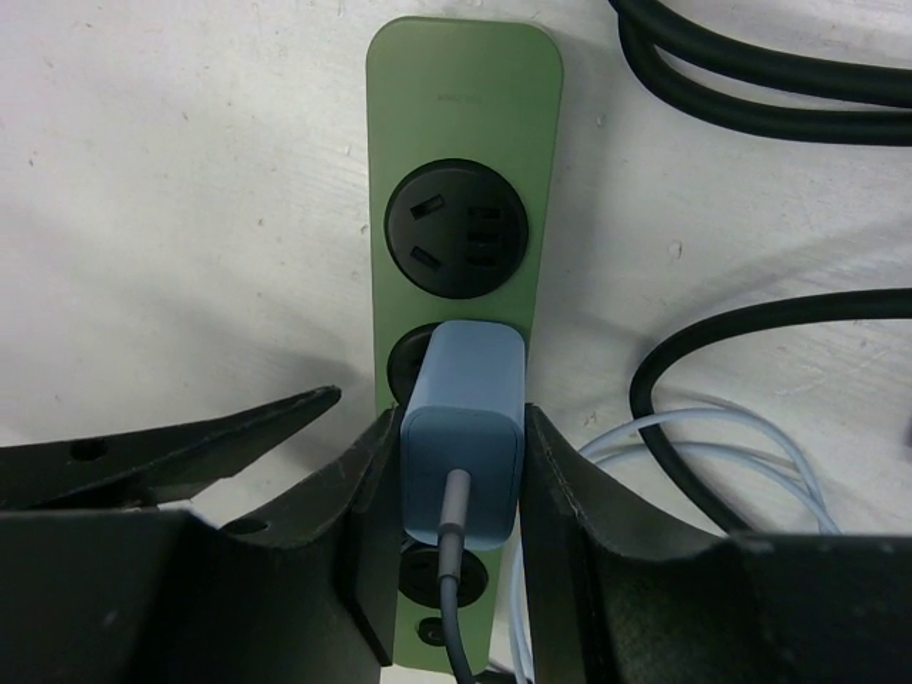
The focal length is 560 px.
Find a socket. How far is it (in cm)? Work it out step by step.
Position in the image: (458, 224)
Edges: (385, 229), (527, 229)
Span in the image = 527 - 385 = 142 px
Actual span ~ 3.7 cm
Depth = focal length * actual span / span in the image = 560 * 3.7 / 142 = 14.6 cm
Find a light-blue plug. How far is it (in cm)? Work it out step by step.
Position in the image: (463, 421)
Edges: (401, 434), (523, 436)
Span in the image = sqrt((523 - 401)**2 + (436 - 434)**2) = 122 px
Actual span ~ 2.7 cm
Depth = focal length * actual span / span in the image = 560 * 2.7 / 122 = 12.4 cm
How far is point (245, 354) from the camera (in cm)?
24.3
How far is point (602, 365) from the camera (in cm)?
18.3
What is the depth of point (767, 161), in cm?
14.0
